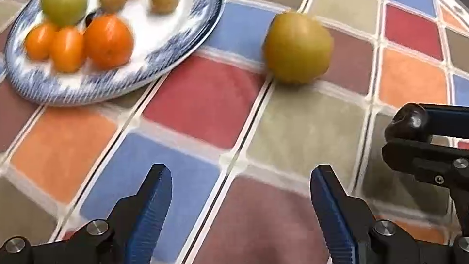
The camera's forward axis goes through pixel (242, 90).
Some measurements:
Prompt: Where is the green apple located with respect to the camera? Answer as x, y, z in millimeters, with axes x right, y down, z forward.
Response: -157, -82, 222

Prompt: With axes x right, y down, z forward, give the vector in millimeters that goes from the camera to the dark plum.
Response: 92, 13, 143

Prompt: How many millimeters is the large yellow-green pear from the camera along each axis? The axes are x right, y down, z forward; give signed x, y, z.
Response: 35, -30, 184

